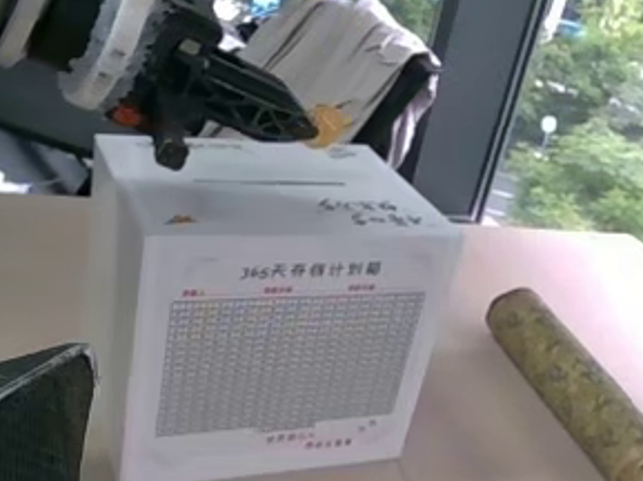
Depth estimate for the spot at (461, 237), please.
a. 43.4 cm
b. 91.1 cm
a. 43.4 cm
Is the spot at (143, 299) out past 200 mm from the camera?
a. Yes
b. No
a. Yes
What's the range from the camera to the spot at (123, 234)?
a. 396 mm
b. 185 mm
a. 396 mm
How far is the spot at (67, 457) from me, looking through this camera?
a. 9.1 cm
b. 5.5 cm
a. 9.1 cm
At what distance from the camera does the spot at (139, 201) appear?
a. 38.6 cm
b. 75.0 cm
a. 38.6 cm
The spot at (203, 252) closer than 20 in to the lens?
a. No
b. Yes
b. Yes
